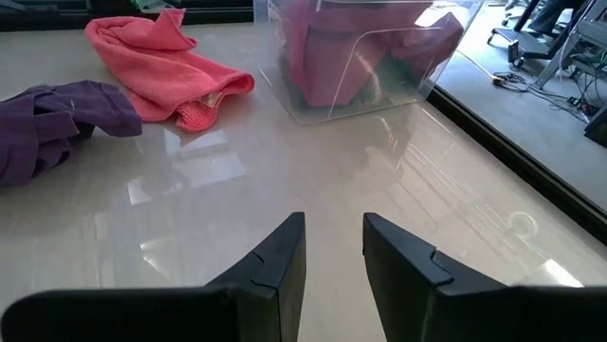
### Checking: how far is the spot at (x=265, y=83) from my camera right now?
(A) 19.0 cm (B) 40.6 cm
(B) 40.6 cm

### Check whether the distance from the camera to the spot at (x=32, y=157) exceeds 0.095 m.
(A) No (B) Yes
(B) Yes

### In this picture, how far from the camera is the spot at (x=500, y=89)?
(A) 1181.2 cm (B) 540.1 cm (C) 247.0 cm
(C) 247.0 cm

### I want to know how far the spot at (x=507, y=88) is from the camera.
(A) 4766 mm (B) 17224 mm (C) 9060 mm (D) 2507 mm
(D) 2507 mm

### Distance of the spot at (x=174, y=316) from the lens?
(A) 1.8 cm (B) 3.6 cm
(B) 3.6 cm

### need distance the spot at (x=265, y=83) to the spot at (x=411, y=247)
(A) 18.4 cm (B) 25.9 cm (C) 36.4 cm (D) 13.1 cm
(C) 36.4 cm

